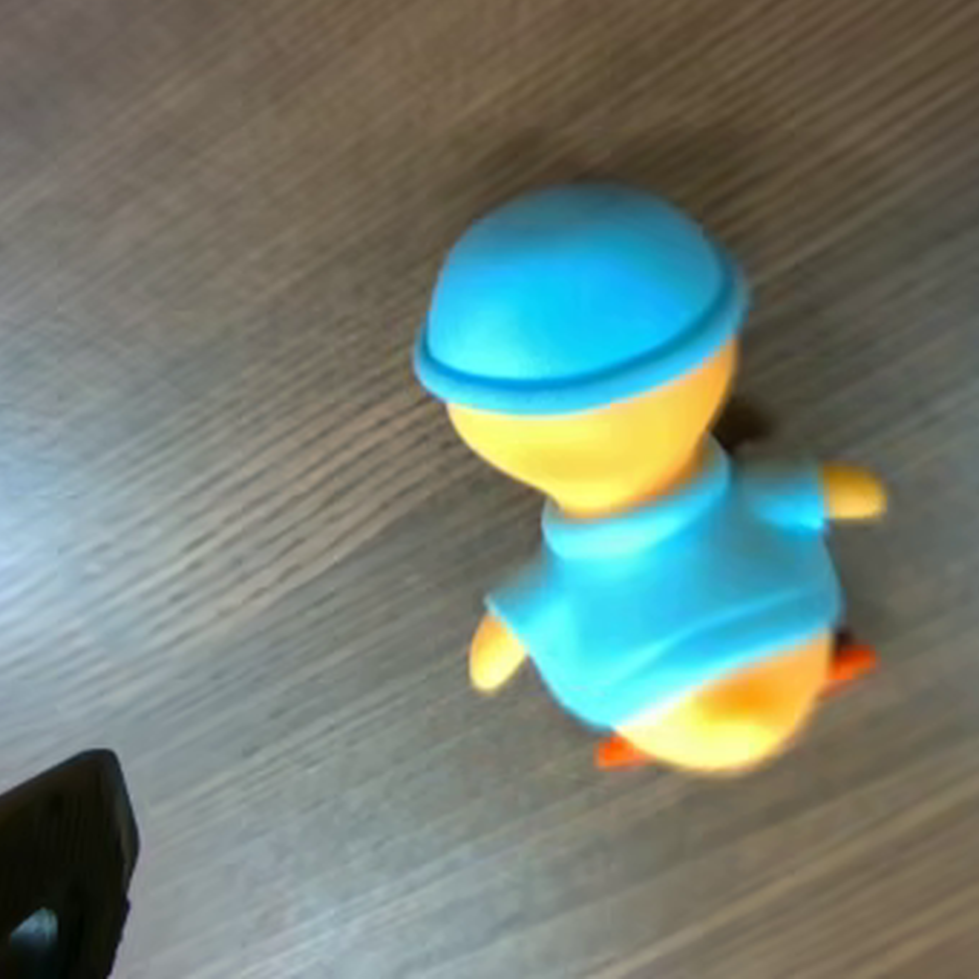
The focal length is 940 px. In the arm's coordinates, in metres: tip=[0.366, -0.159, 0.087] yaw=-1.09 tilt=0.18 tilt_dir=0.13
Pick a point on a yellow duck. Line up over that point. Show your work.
Yellow duck: at (672, 606)
Where the gripper would land: (579, 563)
Offset right in the picture ≈ 0.015 m
Offset up in the picture ≈ -0.004 m
Picture right, in the arm's axes = (cos(yaw), sin(yaw)) = (cos(-1.09), sin(-1.09)) = (0.462, -0.887)
Picture up, in the arm's axes = (-sin(yaw), cos(yaw)) = (0.887, 0.462)
Move = offset right × picture right + offset up × picture up = 0.015 × (0.462, -0.887) + (-0.004) × (0.887, 0.462) = (0.003, -0.015) m
Goal = tip + move = (0.366, -0.159) + (0.003, -0.015) = (0.369, -0.174) m
Length of the move = √(0.003² + (-0.015)²) = 0.015 m
Lined up already (within 0.02 m)? 0.015 < 0.02, so yes
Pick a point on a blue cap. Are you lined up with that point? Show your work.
Blue cap: at (588, 300)
Where the gripper would land: (579, 563)
Offset right in the picture ≈ 0.001 m
Offset up in the picture ≈ 0.046 m
Picture right, in the arm's axes = (cos(yaw), sin(yaw)) = (cos(-1.09), sin(-1.09)) = (0.462, -0.887)
Picture up, in the arm's axes = (-sin(yaw), cos(yaw)) = (0.887, 0.462)
Move = offset right × picture right + offset up × picture up = 0.001 × (0.462, -0.887) + 0.046 × (0.887, 0.462) = (0.041, 0.020) m
Goal = tip + move = (0.366, -0.159) + (0.041, 0.020) = (0.407, -0.139) m
Length of the move = √(0.041² + 0.020²) = 0.046 m
Lined up (within 0.02 m)? 0.046 ≥ 0.02, so no
